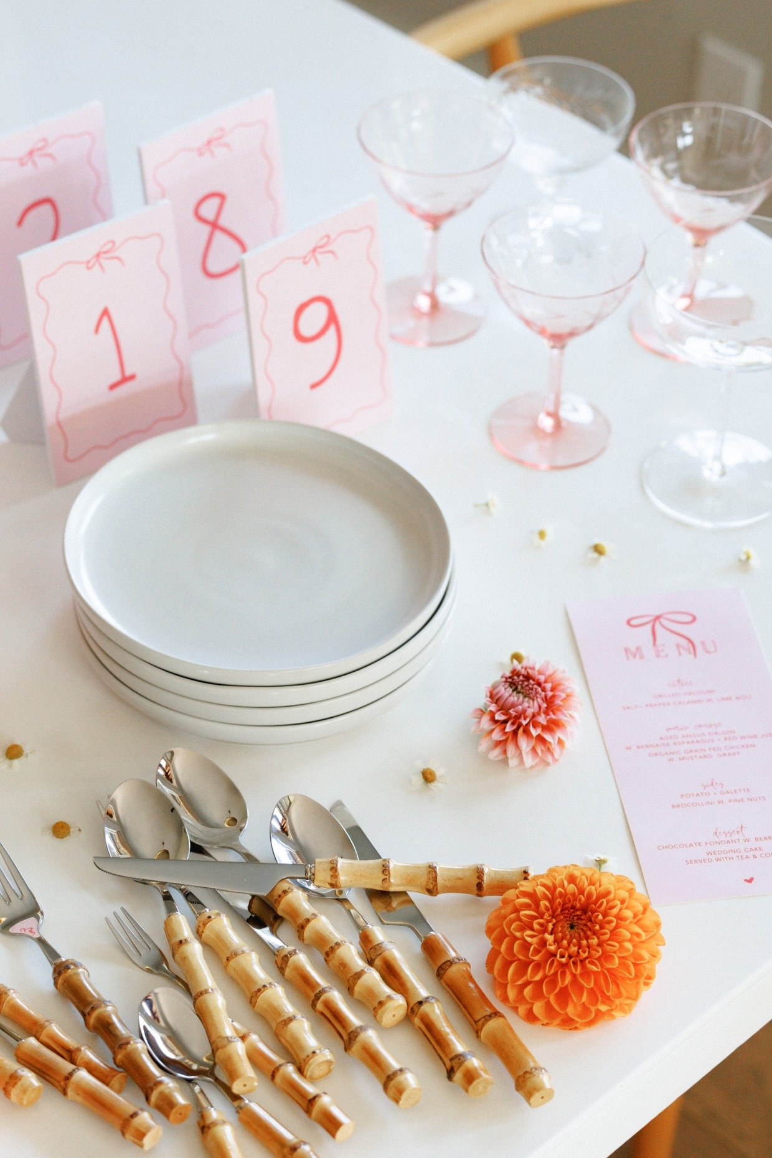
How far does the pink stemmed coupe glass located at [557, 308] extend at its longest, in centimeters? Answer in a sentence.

The estimated length of the pink stemmed coupe glass located at [557, 308] is 16.1 cm.

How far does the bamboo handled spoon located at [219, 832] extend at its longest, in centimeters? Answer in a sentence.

The estimated length of the bamboo handled spoon located at [219, 832] is 20.3 cm.

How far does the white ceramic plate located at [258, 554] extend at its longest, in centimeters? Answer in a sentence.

The estimated length of the white ceramic plate located at [258, 554] is 21.4 cm.

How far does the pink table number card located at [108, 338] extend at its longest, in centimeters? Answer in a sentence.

The estimated length of the pink table number card located at [108, 338] is 14.3 cm.

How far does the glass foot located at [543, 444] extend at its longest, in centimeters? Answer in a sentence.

The estimated length of the glass foot located at [543, 444] is 7.3 cm.

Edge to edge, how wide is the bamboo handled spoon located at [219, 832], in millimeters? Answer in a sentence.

A grasp on the bamboo handled spoon located at [219, 832] requires a jaw opening of about 49 mm.

